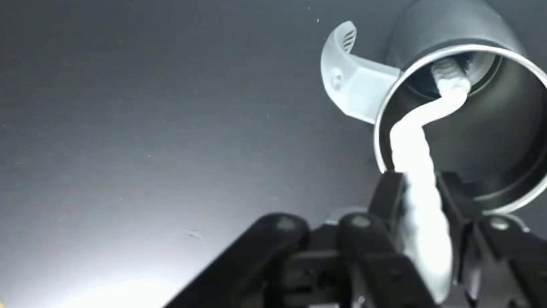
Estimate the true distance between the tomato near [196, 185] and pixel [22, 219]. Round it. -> Not visible.
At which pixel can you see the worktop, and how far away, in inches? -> [199, 72], 19 in
